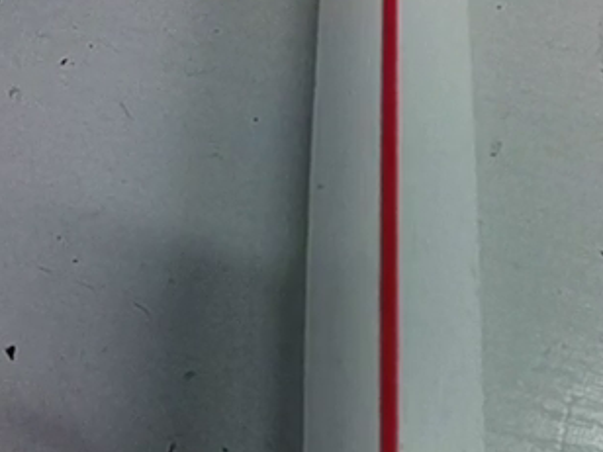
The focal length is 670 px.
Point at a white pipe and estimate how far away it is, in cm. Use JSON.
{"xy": [433, 366], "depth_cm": 9.5}
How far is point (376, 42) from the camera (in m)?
0.110
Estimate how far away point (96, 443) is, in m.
0.105
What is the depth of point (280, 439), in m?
0.104
